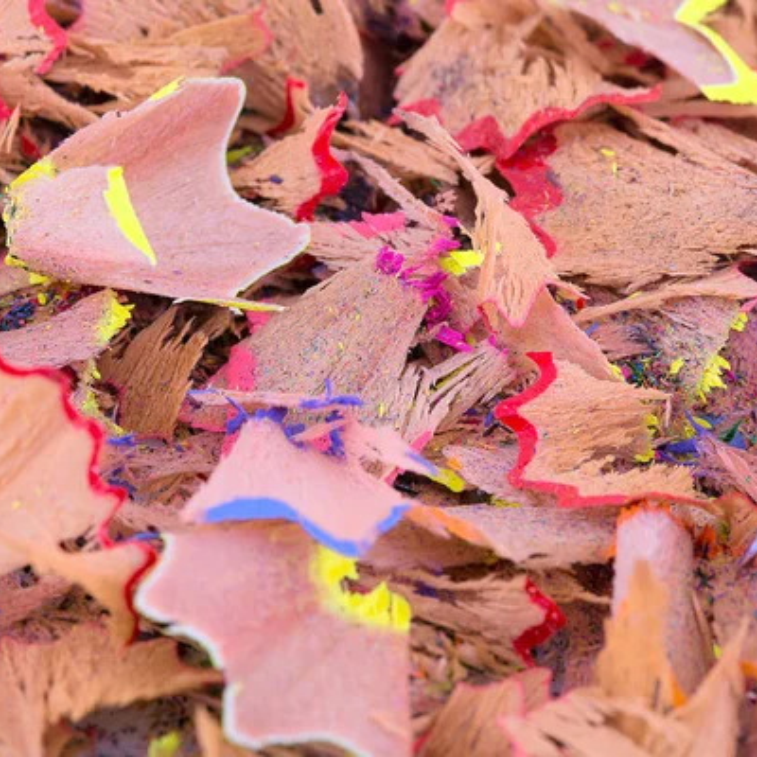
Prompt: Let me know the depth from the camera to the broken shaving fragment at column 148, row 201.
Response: about 7.0 cm

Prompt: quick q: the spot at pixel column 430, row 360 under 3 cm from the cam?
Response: no

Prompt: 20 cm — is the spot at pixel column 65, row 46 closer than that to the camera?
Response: yes

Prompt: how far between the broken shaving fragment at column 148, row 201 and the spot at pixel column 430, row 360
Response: about 1.3 cm

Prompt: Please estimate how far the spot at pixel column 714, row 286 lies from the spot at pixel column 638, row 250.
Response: about 0.4 cm

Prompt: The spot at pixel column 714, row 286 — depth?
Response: about 7.1 cm

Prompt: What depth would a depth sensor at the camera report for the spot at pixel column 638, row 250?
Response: about 7.3 cm

